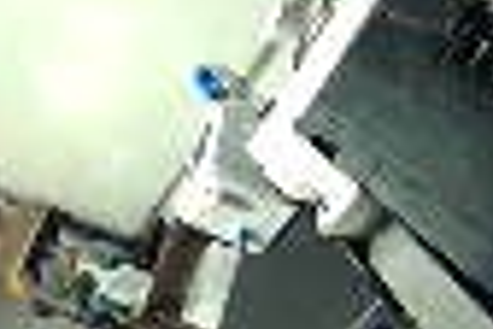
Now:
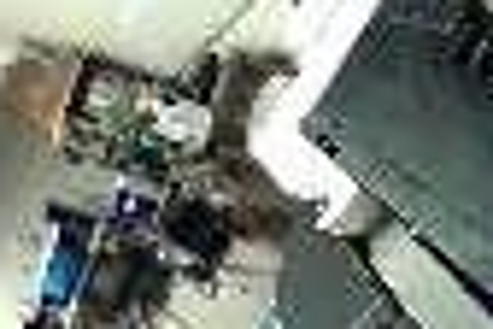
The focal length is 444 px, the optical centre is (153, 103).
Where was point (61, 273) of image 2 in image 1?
out of view
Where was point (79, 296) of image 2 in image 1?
out of view
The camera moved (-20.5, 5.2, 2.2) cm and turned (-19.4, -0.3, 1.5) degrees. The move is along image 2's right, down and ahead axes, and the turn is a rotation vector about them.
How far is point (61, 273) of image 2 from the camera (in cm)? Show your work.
Same point in image 1: out of view, so can't triangulate
Depth ≈ 484.4 cm
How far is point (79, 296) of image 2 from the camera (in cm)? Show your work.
Same point in image 1: out of view, so can't triangulate
Depth ≈ 463.9 cm
